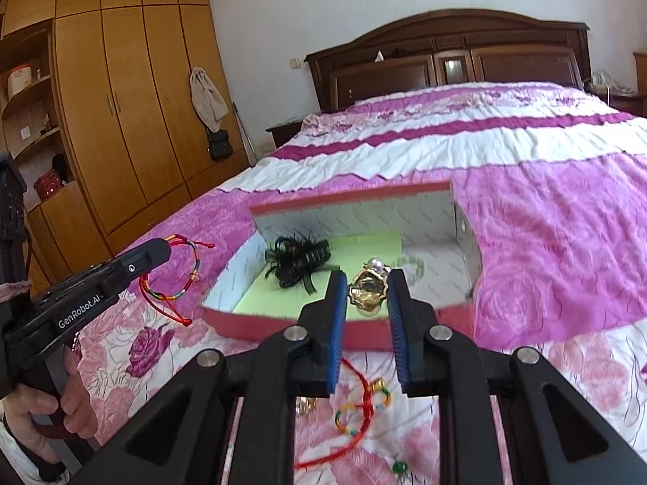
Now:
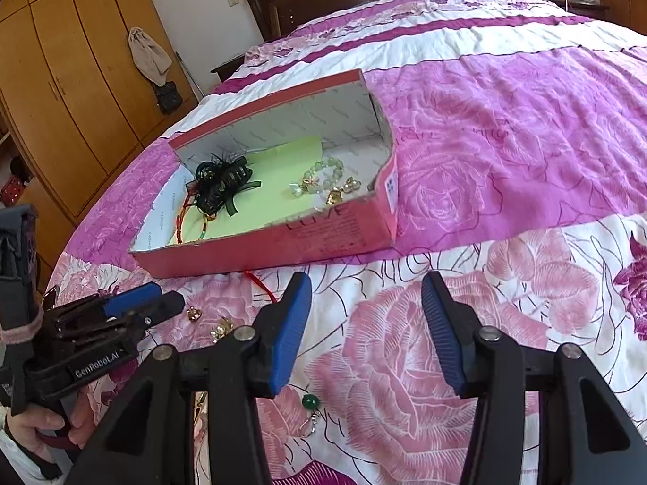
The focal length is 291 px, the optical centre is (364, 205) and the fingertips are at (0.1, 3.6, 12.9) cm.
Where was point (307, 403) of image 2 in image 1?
[398, 469]
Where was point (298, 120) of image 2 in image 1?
[385, 215]
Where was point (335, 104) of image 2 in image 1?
[422, 208]
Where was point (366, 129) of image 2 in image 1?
[444, 233]
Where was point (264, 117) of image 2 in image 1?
[353, 208]
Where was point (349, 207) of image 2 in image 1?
[448, 312]
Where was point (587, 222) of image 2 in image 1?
[624, 326]
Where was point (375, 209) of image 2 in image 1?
[469, 314]
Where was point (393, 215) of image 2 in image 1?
[475, 318]
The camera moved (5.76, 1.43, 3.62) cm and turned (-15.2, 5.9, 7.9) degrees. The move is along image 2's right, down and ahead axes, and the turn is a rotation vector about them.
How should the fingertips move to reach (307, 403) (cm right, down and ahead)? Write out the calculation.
Match in image 1: (398, 469)
Lens distortion: too large to triangulate
Depth ≈ 13.3 cm
Right of the camera ≈ -3.2 cm
Down from the camera ≈ 11.1 cm
Offset = (right, down, depth) - fingertips = (-3.2, 11.1, 13.3) - (0.1, 3.6, 12.9) = (-3.3, 7.5, 0.4) cm
Would closing now pinch that exact spot? no
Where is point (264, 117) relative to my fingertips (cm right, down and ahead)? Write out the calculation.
Match in image 1: (353, 208)
Lens distortion: too large to triangulate
Depth ≈ 30.1 cm
Right of the camera ≈ -11.2 cm
Down from the camera ≈ -9.9 cm
Offset = (right, down, depth) - fingertips = (-11.2, -9.9, 30.1) - (0.1, 3.6, 12.9) = (-11.3, -13.5, 17.2) cm
Would closing now pinch that exact spot? no
